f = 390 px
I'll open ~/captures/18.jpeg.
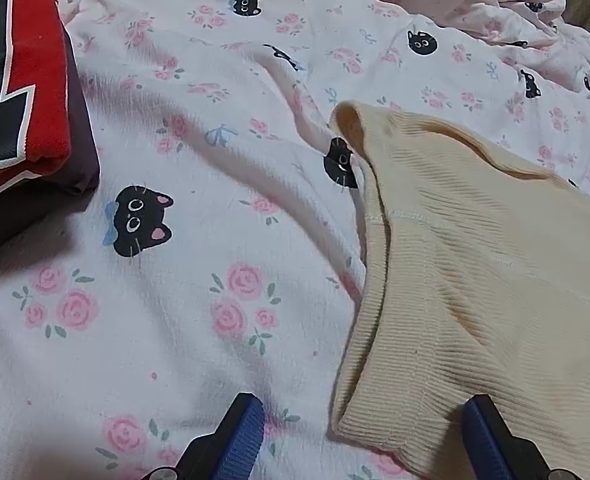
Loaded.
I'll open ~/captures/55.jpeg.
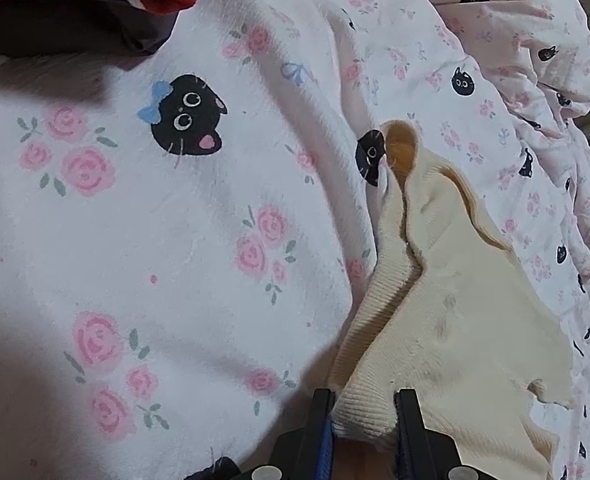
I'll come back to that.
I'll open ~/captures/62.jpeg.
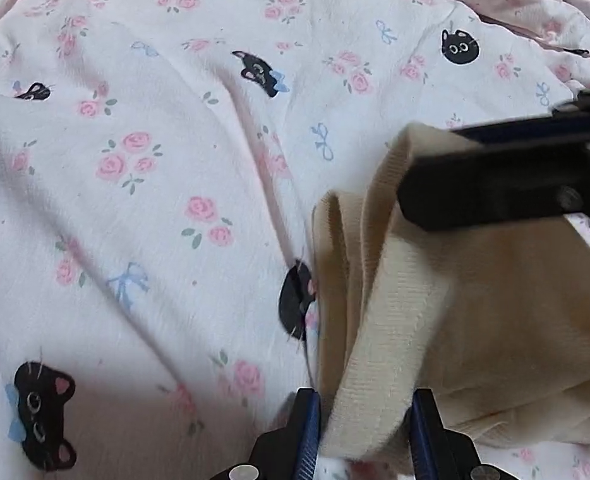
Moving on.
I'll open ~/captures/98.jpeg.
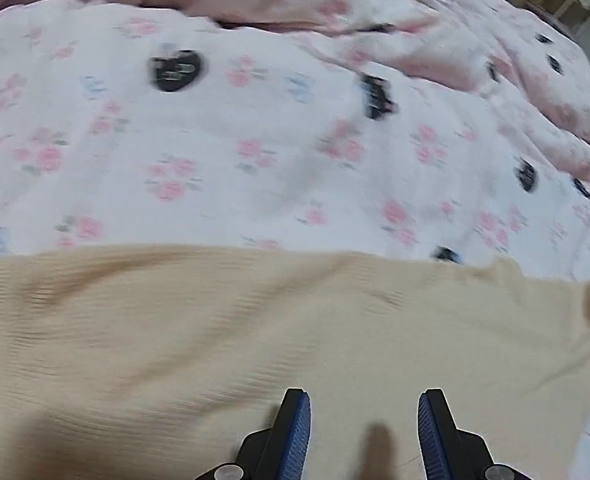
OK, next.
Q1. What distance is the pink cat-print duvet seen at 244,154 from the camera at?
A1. About 20.1 cm

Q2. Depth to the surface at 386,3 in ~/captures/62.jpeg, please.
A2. About 22.1 cm

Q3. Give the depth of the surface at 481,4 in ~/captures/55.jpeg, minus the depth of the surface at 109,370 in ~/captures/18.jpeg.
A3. 23.5 cm

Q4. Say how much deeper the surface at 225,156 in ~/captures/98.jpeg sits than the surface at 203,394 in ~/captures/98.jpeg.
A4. About 7.5 cm

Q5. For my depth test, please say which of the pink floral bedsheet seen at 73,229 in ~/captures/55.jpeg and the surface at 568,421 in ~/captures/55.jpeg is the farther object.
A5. The surface at 568,421 in ~/captures/55.jpeg

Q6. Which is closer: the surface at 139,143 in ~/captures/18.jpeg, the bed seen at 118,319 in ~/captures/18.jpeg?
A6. The bed seen at 118,319 in ~/captures/18.jpeg

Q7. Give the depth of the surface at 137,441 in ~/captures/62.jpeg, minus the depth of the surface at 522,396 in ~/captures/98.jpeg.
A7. -7.7 cm

